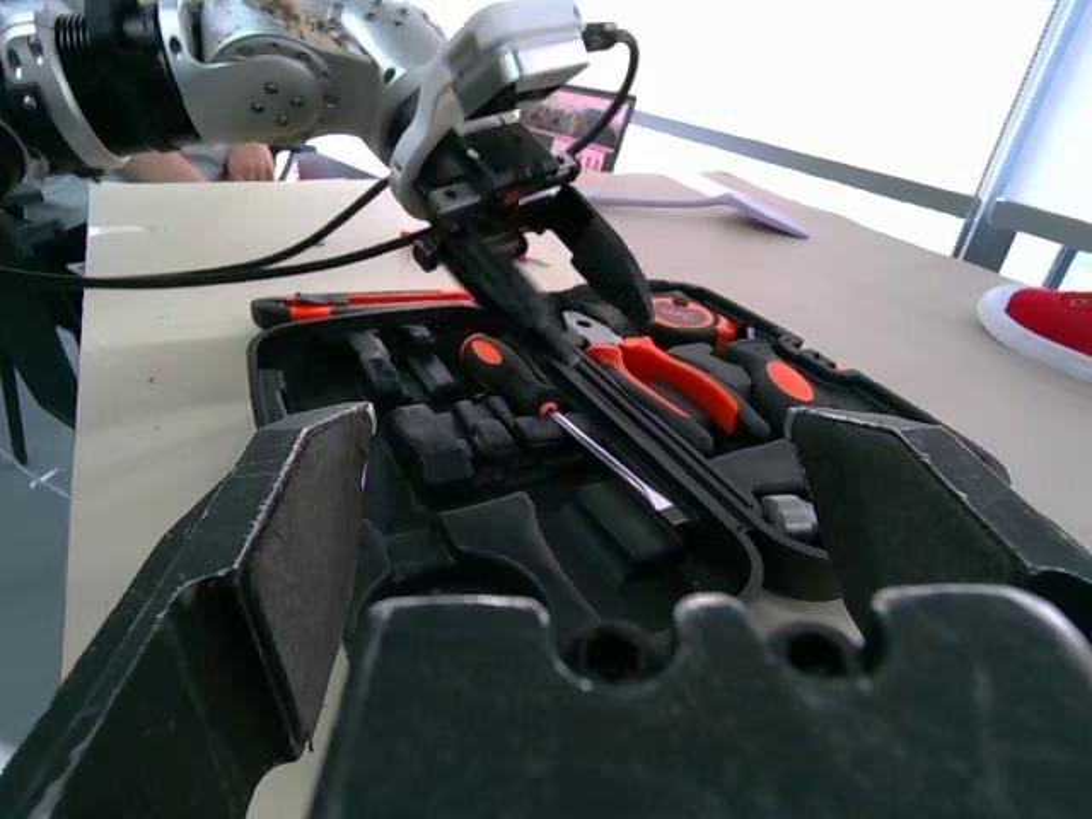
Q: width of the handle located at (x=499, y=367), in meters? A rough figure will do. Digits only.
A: 0.02
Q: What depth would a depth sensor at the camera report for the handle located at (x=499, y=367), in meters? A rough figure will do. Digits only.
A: 0.32
